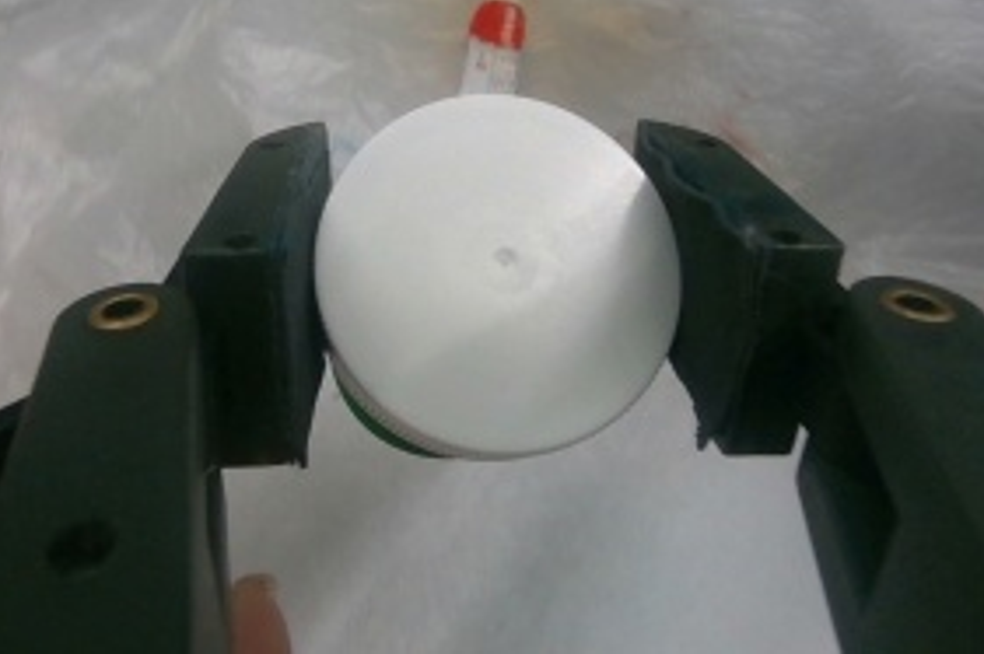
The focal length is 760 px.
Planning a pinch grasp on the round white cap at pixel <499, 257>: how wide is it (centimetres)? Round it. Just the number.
5
